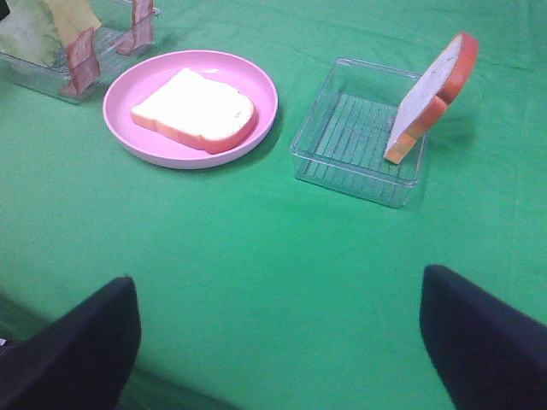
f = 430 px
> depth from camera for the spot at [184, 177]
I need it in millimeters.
474 mm
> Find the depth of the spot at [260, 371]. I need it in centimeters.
34.2 cm
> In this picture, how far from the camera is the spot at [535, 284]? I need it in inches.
15.8 in
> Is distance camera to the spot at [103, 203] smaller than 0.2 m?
No
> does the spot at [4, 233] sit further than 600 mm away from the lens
No
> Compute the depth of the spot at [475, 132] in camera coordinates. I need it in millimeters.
540 mm
